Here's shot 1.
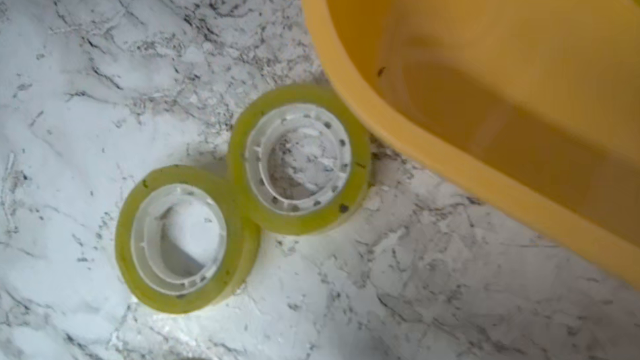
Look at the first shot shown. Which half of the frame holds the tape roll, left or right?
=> left
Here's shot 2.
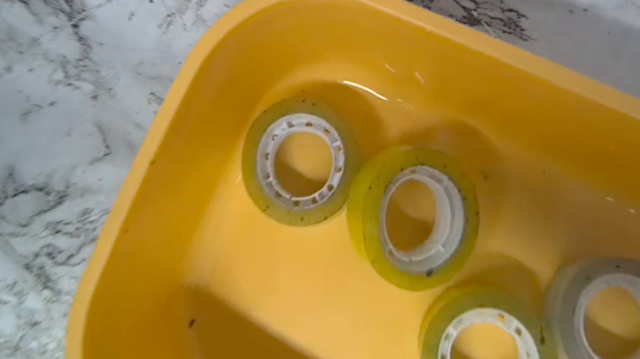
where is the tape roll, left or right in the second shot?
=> right
